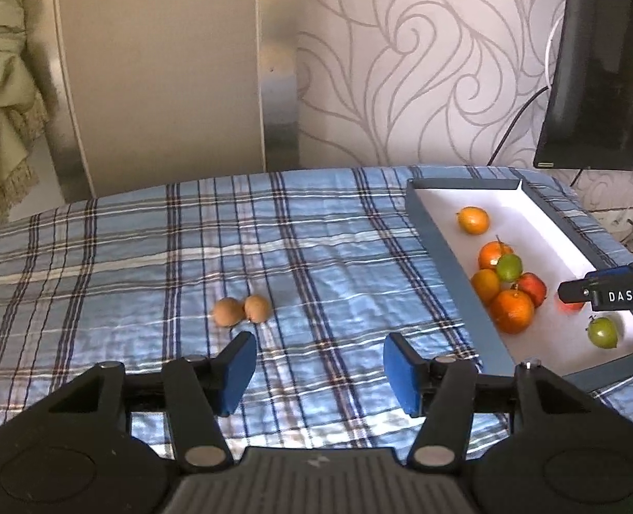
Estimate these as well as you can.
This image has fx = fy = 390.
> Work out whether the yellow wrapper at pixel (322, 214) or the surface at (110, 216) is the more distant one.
I don't see any yellow wrapper in this image.
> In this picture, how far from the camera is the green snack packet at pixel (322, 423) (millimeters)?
I can't spot any green snack packet.
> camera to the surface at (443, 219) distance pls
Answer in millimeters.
442 mm
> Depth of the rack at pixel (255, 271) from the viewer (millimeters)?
I can't answer that: there isn't a rack in the photo.
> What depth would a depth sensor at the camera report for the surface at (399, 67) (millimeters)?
570 mm
